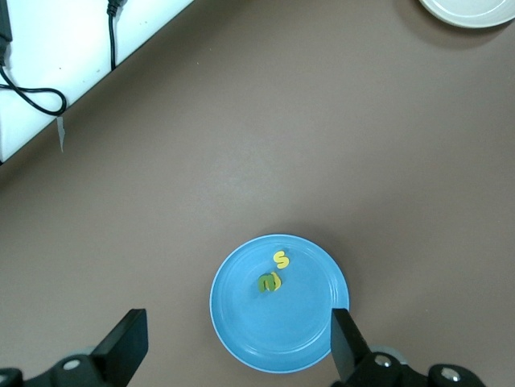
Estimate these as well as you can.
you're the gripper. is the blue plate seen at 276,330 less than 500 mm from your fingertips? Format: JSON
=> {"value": true}
